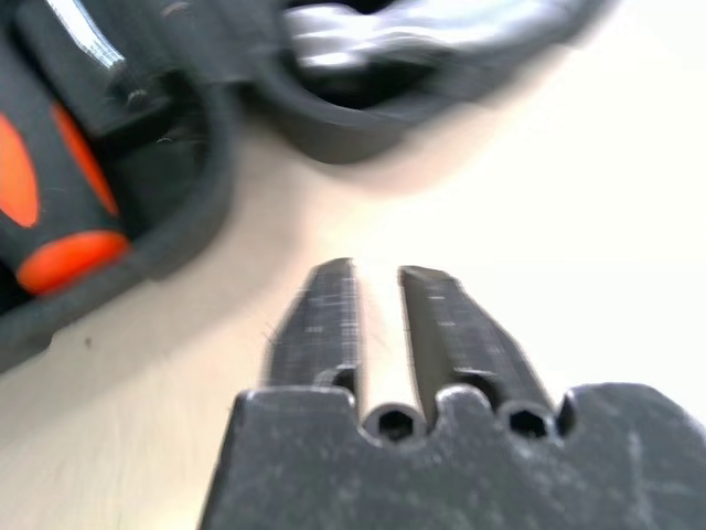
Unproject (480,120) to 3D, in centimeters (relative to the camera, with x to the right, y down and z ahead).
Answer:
(4.3, -4.6, 14.5)

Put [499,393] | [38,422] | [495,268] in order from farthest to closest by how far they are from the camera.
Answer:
[495,268], [38,422], [499,393]

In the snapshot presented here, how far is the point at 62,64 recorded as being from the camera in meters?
0.11

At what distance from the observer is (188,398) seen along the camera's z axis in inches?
4.35

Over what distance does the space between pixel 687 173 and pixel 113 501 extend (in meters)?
0.20

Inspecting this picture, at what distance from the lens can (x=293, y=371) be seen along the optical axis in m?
0.07

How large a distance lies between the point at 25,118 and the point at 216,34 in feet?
0.18

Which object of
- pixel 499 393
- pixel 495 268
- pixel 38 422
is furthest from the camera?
pixel 495 268

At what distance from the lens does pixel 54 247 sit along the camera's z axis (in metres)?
0.10

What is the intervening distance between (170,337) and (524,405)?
90 millimetres

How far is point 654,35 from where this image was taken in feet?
0.53

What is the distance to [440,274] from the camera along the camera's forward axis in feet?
0.34

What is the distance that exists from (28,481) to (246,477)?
0.09 m

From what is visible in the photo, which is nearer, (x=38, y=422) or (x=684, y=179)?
(x=38, y=422)

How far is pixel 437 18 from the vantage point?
0.15m

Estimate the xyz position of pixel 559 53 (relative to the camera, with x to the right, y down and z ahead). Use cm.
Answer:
(7.5, -7.4, 15.6)

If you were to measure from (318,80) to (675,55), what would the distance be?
0.13m

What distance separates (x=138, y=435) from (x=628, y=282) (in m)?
0.14

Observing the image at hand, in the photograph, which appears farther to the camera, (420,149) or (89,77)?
(420,149)

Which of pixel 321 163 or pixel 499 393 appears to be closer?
pixel 499 393

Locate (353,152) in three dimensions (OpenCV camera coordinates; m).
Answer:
(0.001, -0.033, 0.133)

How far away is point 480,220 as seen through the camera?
13.5cm

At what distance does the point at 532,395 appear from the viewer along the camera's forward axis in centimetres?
6.4
